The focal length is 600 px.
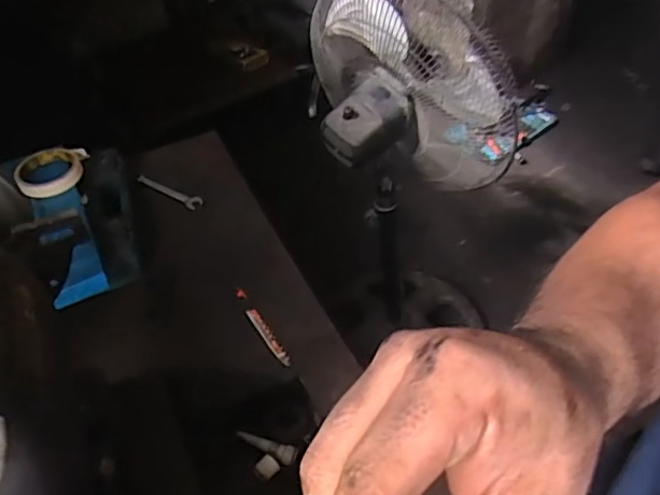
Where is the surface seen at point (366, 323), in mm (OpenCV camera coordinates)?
(100, 208, 1658)

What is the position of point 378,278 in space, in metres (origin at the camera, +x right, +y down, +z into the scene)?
(0.146, 0.093, 1.822)

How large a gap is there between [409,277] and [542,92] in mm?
1189

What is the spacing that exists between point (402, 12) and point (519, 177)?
126.6 centimetres

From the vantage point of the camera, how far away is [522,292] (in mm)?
1789

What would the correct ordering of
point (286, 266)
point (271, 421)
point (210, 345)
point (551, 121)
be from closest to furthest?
point (271, 421) < point (210, 345) < point (286, 266) < point (551, 121)

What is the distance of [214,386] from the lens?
0.44 m

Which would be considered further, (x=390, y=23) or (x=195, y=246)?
(x=390, y=23)

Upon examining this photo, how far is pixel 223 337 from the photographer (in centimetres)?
77.2

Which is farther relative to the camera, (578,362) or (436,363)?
(578,362)

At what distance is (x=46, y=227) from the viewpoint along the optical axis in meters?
0.36

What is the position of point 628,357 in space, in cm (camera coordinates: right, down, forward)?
(12.0, 4.4, 24.3)

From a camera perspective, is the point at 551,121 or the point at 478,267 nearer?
the point at 478,267

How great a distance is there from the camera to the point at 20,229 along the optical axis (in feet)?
1.18

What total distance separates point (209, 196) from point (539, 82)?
6.466ft

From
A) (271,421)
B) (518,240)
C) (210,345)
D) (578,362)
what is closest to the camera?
(578,362)

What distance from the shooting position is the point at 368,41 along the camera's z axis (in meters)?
1.17

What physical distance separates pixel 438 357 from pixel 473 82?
0.90m

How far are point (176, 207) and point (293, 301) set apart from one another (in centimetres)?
29.5

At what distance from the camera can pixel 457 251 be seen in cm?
194.0

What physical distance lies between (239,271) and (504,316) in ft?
3.68

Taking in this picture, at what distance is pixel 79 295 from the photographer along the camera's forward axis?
770 mm

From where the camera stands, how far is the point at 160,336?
755mm
